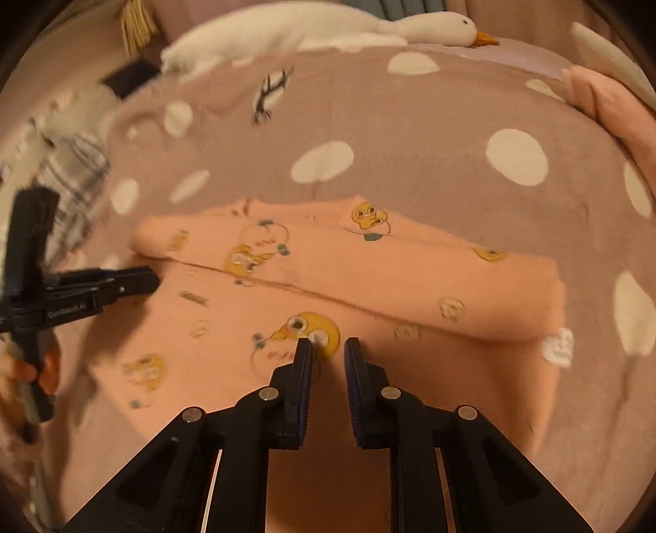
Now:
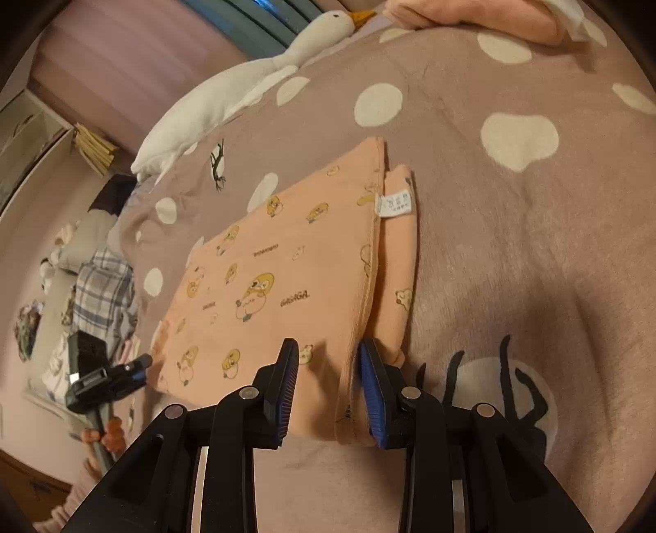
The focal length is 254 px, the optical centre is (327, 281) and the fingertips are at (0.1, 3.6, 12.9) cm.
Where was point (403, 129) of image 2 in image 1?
[540, 210]
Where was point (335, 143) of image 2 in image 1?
[451, 161]
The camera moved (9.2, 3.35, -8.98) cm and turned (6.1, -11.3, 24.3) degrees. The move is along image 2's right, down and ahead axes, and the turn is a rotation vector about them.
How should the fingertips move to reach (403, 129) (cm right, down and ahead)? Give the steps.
Same point in image 1: (540, 210)
Lens distortion: too large to triangulate
Estimated depth ≈ 21.0 cm
Right of the camera ≈ 7.4 cm
Down from the camera ≈ -15.0 cm
Offset = (right, down, depth) − fingertips = (7.4, -15.0, 21.0) − (0.1, 3.6, 12.9) = (7.3, -18.6, 8.1) cm
Would closing now pinch that exact spot? no
